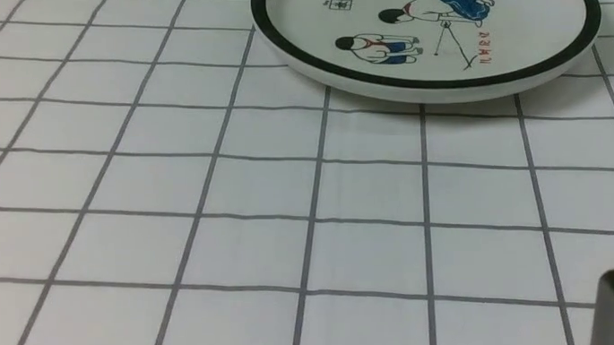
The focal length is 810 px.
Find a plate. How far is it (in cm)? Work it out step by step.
Pixel: (419, 17)
Edges: (253, 16), (600, 16)
Span in pixels = 600 - 253 = 347 px
True span ~ 18.3 cm
Depth = focal length * true span / span in pixels = 810 * 18.3 / 347 = 42.7 cm
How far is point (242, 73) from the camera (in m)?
0.423
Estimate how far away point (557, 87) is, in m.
0.415
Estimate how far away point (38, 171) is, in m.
0.359
